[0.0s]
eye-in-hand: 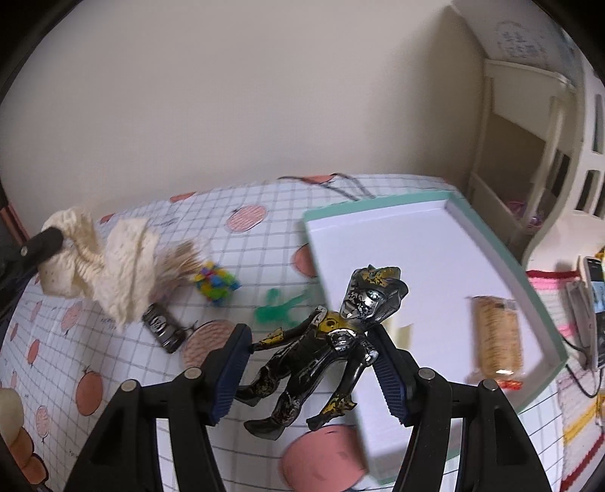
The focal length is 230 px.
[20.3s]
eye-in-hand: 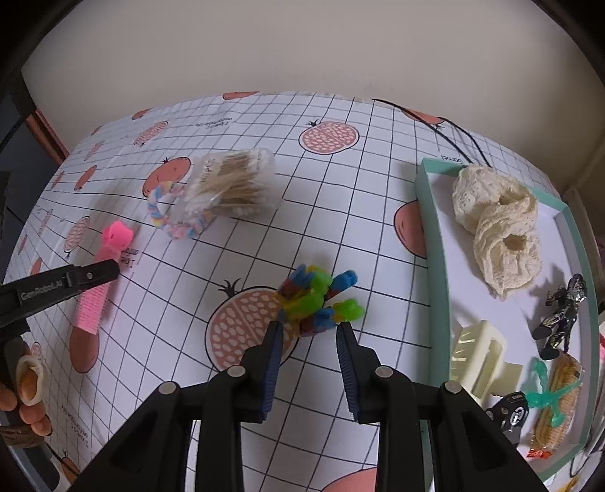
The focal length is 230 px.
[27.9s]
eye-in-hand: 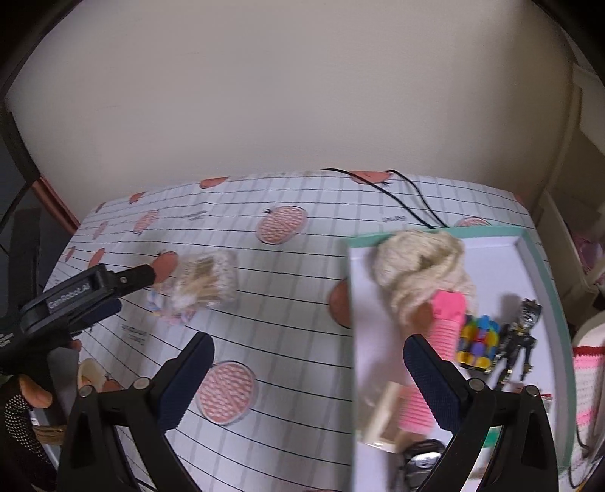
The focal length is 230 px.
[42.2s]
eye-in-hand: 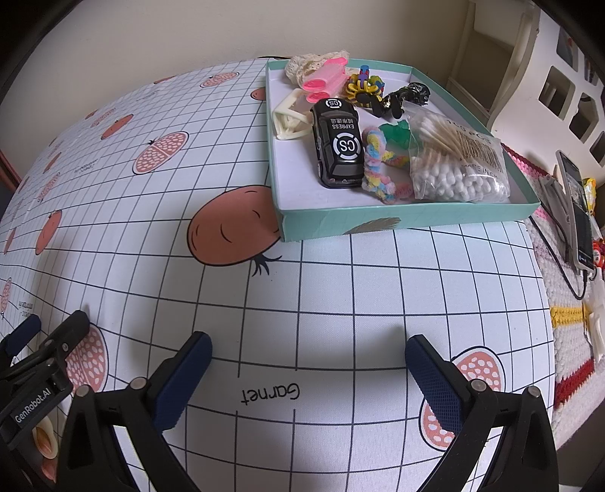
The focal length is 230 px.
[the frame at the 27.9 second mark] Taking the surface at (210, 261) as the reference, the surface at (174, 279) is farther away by 1.5 inches.
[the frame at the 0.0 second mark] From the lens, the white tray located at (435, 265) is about 9.4 inches away.
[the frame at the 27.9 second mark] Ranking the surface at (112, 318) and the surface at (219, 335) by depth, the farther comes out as the surface at (112, 318).
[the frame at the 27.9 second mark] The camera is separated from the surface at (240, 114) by 12.8 inches.
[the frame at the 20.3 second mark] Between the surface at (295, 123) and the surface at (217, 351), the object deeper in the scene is the surface at (295, 123).
